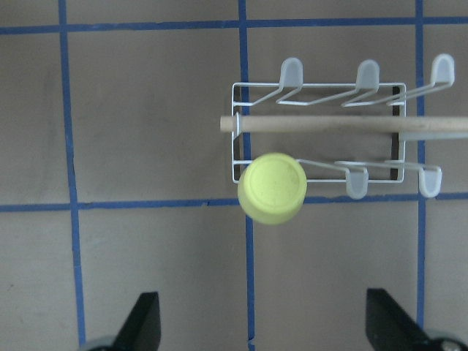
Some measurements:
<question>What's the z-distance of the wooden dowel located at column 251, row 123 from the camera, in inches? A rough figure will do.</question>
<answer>11 in.</answer>
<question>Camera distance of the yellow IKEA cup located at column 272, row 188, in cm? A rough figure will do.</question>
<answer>30 cm.</answer>
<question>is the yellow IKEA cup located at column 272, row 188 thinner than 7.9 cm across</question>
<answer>Yes.</answer>
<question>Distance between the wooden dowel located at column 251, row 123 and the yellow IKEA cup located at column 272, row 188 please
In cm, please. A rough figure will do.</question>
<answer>6 cm.</answer>
